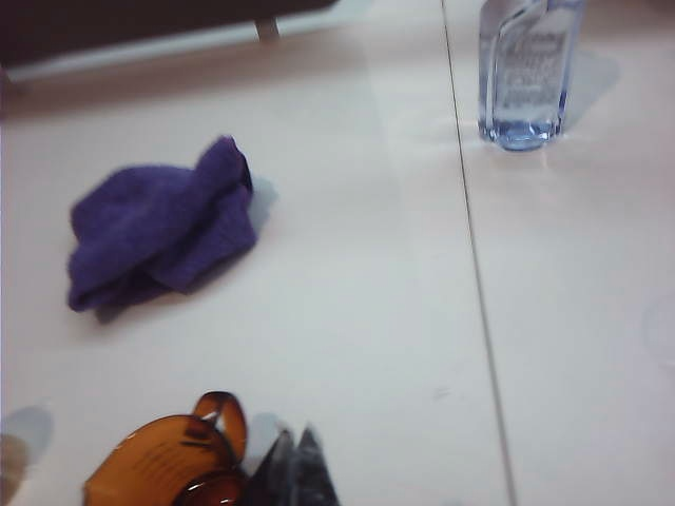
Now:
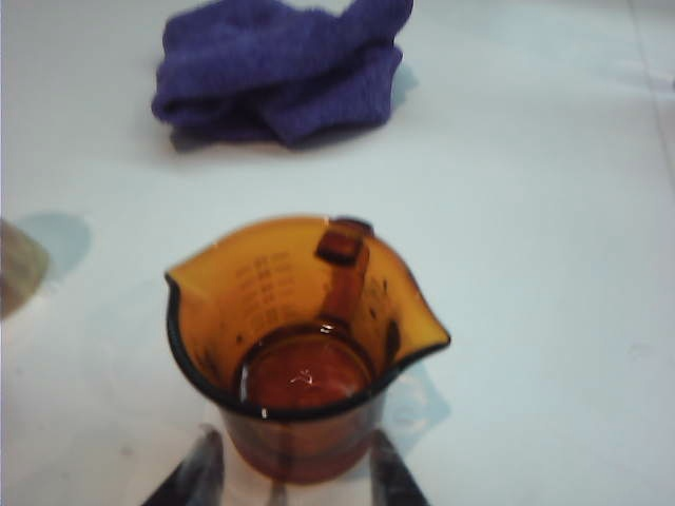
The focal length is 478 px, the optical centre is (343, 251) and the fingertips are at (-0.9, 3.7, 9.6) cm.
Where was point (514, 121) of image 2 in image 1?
[352, 210]
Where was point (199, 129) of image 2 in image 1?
[113, 300]
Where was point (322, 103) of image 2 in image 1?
[194, 256]
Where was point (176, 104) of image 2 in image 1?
[85, 295]
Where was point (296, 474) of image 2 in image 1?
out of view
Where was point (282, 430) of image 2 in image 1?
out of view
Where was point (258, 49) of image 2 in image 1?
[131, 234]
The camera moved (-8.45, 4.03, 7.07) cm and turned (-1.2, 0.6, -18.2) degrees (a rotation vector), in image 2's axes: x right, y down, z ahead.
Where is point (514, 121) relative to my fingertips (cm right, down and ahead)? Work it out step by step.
In image 1: (352, 210)
Lens distortion: small
Corrected for the turn = (352, 210) rotated by (1.2, -0.6, 18.2) degrees = (361, 204)
Shift in x = 361 - 514 = -153 px
Pixels from centre = 361 - 343 = 18 px
Depth = (focal length * move right - pixels from centre * move ahead) / shift = (478 * (-8.45) - 18 * 7.07) / (-153) = (-4039.1 - 127.26) / (-153) = -4166.36 / (-153) = 27.2 cm
Right of the camera = (x - centre x) * depth / focal length = (514 - 343) * 27.2 / 478 = 9.7 cm
Down from the camera = (y - centre y) * depth / focal length = (121 - 251) * 27.2 / 478 = -7.4 cm
From the fingertips = (right, down, depth) - fingertips = (9.7, -7.4, 27.2) - (-0.9, 3.7, 9.6) = (10.6, -11.1, 17.6) cm
Is that point where the fingertips would close? no
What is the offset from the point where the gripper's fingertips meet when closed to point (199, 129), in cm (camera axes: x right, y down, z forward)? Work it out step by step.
In image 1: (113, 300)
Lens distortion: small
Corrected for the turn = (113, 300) rotated by (1.2, -0.6, 18.2) degrees = (105, 215)
Shift in x = 105 - 199 = -94 px
Pixels from centre = 105 - 343 = -238 px
Depth = (focal length * move right - pixels from centre * move ahead) / shift = (478 * (-8.45) - (-238) * 7.07) / (-94) = (-4039.1 - (-1682.66)) / (-94) = -2356.44 / (-94) = 25.1 cm
Right of the camera = (x - centre x) * depth / focal length = (199 - 343) * 25.1 / 478 = -7.6 cm
Down from the camera = (y - centre y) * depth / focal length = (129 - 251) * 25.1 / 478 = -6.4 cm
From the fingertips = (right, down, depth) - fingertips = (-7.6, -6.4, 25.1) - (-0.9, 3.7, 9.6) = (-6.7, -10.1, 15.5) cm
Is that point where the fingertips would close? no
